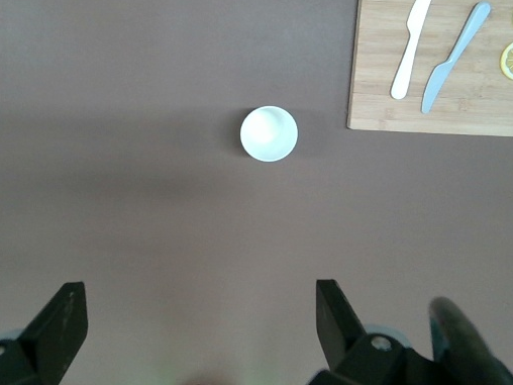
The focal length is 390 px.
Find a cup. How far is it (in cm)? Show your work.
Location: (270, 129)
Edges: (269, 106), (269, 161)
Span in pixels = 161 - 106 = 55 px
Real span ≈ 7.8 cm
Distance = focal length × real span / span in pixels = 390 × 7.8 / 55 = 55.3 cm
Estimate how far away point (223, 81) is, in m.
0.600
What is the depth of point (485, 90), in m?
0.578
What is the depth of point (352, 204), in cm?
63.1
